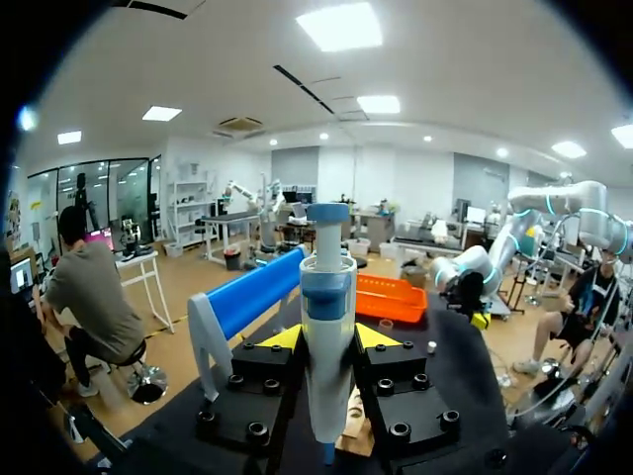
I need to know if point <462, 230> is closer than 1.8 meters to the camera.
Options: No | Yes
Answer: No
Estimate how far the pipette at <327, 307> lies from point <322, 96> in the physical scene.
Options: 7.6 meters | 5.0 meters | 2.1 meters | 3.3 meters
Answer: 3.3 meters
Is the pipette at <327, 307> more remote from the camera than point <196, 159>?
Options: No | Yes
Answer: No
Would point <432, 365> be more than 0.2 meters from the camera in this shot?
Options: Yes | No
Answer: Yes
